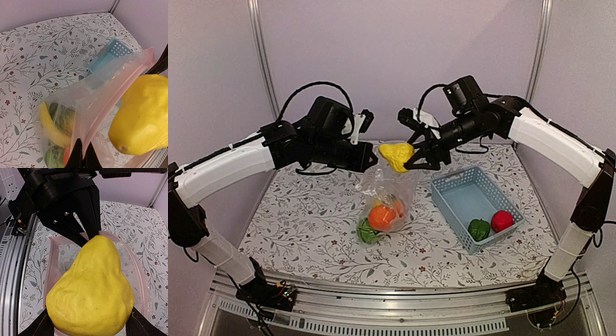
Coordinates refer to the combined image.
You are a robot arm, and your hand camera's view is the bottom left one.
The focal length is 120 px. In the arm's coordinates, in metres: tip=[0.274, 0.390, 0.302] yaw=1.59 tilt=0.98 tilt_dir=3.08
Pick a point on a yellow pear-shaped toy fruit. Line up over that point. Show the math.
Yellow pear-shaped toy fruit: at (91, 290)
Spot straight below the gripper: (89, 312)
Offset right in the image ≈ -0.002 m
Offset up in the image ≈ 0.014 m
Image right, in the arm's axes = (cos(yaw), sin(yaw)) = (cos(1.59), sin(1.59)) = (-0.019, 1.000)
Image up, in the arm's axes = (-sin(yaw), cos(yaw)) = (-1.000, -0.019)
Move = offset right * image right + offset up * image up = -0.002 * (-0.019, 1.000) + 0.014 * (-1.000, -0.019) = (-0.014, -0.002) m
Target = tip + move = (0.274, 0.390) + (-0.014, -0.002) = (0.260, 0.388) m
Distance to move = sqrt((-0.014)^2 + (-0.002)^2) = 0.014 m
Lined up already (within 0.02 m)? 0.014 < 0.02, so yes
